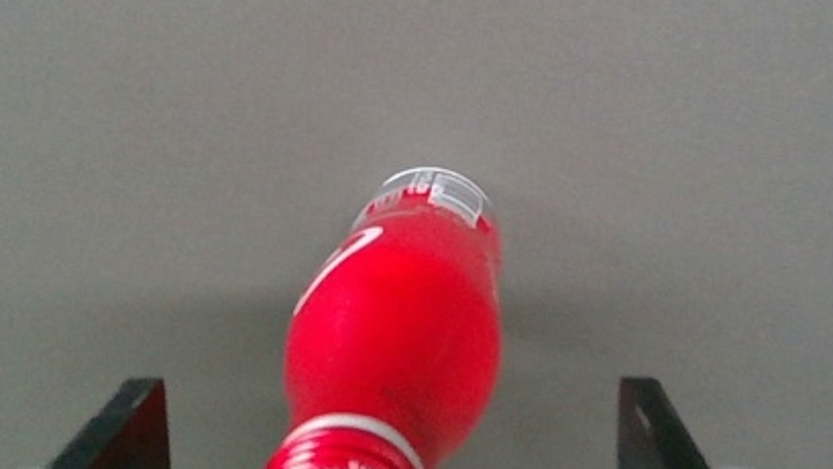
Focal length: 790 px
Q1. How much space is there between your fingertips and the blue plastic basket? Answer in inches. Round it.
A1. I'd need a view that shows the blue plastic basket, and this one doesn't.

Q2. Where in the image do you see a bottle, and how far from the camera (in inches)?
A2. x=381, y=417, 5 in

